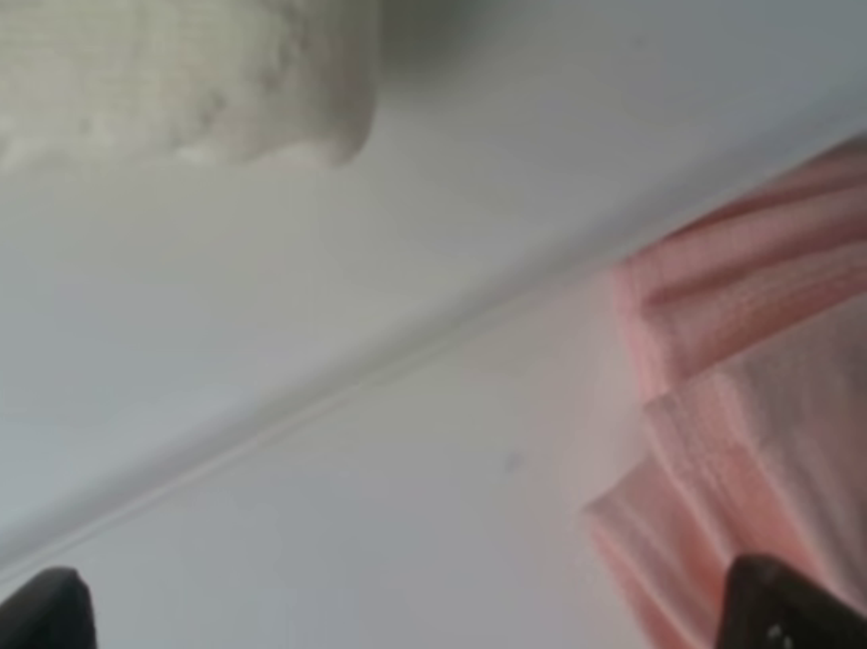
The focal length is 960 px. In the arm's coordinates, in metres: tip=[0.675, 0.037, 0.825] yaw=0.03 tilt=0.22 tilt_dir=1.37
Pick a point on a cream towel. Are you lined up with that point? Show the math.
Cream towel: pixel (105, 73)
Where the gripper would land: (360, 423)
Error right in the image ~ -0.034 m
Error up in the image ~ 0.065 m
Image right, in the arm's axes = (cos(yaw), sin(yaw)) = (cos(0.03), sin(0.03)) = (1.000, 0.030)
Image up, in the arm's axes = (-sin(yaw), cos(yaw)) = (-0.030, 1.000)
Move = error right * image right + error up * image up = -0.034 * (1.000, 0.030) + 0.065 * (-0.030, 1.000) = (-0.036, 0.064) m
Target = tip + move = (0.675, 0.037) + (-0.036, 0.064) = (0.639, 0.101) m
Length of the move = sqrt((-0.036)**2 + 0.064**2) = 0.073 m
Lined up (within 0.02 m)? 0.073 >= 0.02, so no
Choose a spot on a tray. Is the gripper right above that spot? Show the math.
Tray: pixel (169, 346)
Where the gripper would land: (360, 423)
Error right in the image ~ -0.040 m
Error up in the image ~ 0.019 m
Image right, in the arm's axes = (cos(yaw), sin(yaw)) = (cos(0.03), sin(0.03)) = (1.000, 0.030)
Image up, in the arm's axes = (-sin(yaw), cos(yaw)) = (-0.030, 1.000)
Move = error right * image right + error up * image up = -0.040 * (1.000, 0.030) + 0.019 * (-0.030, 1.000) = (-0.041, 0.018) m
Target = tip + move = (0.675, 0.037) + (-0.041, 0.018) = (0.634, 0.055) m
Length of the move = sqrt((-0.041)**2 + 0.018**2) = 0.045 m
Lined up (within 0.02 m)? 0.045 >= 0.02, so no
